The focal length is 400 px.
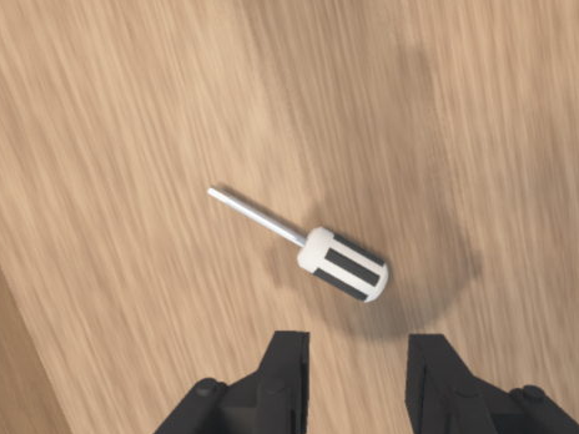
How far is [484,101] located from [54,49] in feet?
0.695

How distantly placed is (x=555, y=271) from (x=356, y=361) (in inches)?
4.67

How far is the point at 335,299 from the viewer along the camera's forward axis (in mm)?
220

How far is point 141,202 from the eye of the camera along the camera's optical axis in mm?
218

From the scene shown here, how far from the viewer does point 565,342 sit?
212 mm

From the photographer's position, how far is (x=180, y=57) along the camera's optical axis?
0.200m

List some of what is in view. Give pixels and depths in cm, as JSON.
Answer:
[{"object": "screwdriver", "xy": [323, 253], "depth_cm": 19.1}]

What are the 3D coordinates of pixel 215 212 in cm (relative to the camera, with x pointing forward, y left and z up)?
(21.5, 3.8, 0.2)

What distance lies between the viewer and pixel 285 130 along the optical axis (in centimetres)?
20.2

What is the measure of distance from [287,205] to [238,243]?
1.33 inches

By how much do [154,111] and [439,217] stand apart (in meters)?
0.155

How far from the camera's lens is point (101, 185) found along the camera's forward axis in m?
0.218

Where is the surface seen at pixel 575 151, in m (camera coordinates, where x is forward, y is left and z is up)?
(0.190, -0.144, 0.033)

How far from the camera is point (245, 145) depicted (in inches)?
8.11

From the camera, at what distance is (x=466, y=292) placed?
0.211 m
